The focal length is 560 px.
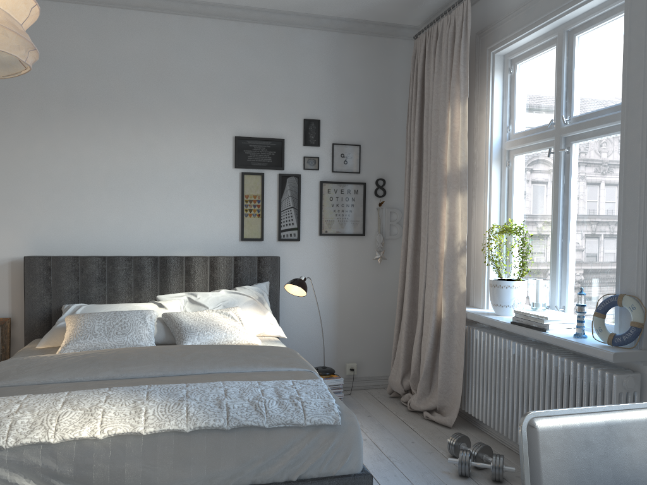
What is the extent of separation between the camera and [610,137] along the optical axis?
272 centimetres

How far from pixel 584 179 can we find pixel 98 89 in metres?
3.13

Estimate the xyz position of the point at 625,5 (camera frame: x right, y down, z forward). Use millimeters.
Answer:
(1319, -1078, 2445)

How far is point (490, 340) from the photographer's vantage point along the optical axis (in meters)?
3.25

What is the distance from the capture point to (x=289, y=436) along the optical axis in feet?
6.65

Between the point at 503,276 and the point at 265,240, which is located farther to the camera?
the point at 265,240

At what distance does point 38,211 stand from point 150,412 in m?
2.38

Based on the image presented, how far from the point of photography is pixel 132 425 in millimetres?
1912

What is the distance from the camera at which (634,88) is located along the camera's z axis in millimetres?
2396

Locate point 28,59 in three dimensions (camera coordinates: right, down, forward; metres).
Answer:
(-0.65, -0.43, 1.23)

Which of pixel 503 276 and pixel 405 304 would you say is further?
pixel 405 304

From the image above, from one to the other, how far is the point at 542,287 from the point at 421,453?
1.13 meters

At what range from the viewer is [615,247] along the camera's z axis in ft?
8.80

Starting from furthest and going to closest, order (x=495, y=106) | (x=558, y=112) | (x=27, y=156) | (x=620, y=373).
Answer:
(x=27, y=156) > (x=495, y=106) > (x=558, y=112) > (x=620, y=373)

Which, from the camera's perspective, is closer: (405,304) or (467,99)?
(467,99)

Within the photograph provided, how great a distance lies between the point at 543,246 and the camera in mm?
3204

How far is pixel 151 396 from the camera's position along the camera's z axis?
2.08m

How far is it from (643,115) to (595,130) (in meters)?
0.43

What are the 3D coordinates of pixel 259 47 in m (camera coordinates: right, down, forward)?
(-0.47, -1.51, 4.11)

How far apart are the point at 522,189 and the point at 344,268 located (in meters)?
1.50

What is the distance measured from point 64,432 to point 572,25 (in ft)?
9.77

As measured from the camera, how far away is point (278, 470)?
2.00 meters

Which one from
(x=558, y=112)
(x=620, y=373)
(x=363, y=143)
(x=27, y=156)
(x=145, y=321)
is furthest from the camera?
(x=363, y=143)
